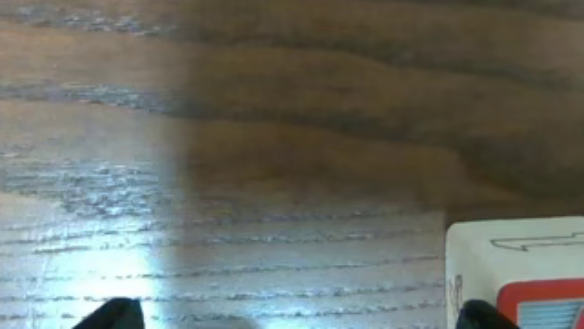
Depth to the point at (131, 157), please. about 11.6 cm
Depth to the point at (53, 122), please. about 11.5 cm
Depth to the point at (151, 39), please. about 11.1 cm
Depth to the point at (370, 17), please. about 11.1 cm
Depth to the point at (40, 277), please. about 12.1 cm
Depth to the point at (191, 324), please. about 12.3 cm
